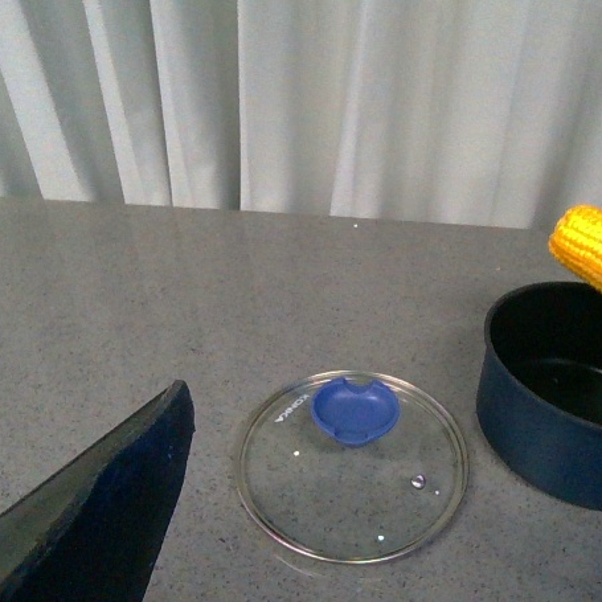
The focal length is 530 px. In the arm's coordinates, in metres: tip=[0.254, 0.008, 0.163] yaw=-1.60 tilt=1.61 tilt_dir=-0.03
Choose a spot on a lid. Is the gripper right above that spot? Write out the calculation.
Lid: at (353, 478)
Spot straight below the gripper: below the picture
Error right in the picture ≈ 0.002 m
Error up in the picture ≈ 0.190 m
Picture right, in the arm's axes = (cos(yaw), sin(yaw)) = (cos(-1.60), sin(-1.60)) = (-0.029, -1.000)
Picture up, in the arm's axes = (-sin(yaw), cos(yaw)) = (1.000, -0.029)
Move = error right · picture right + error up · picture up = 0.002 · (-0.029, -1.000) + 0.190 · (1.000, -0.029) = (0.190, -0.008) m
New position = tip + move = (0.254, 0.008) + (0.190, -0.008) = (0.444, 0.000) m
Distance to move = √(0.190² + (-0.008)²) = 0.190 m
Lined up (within 0.02 m)? 0.190 ≥ 0.02, so no
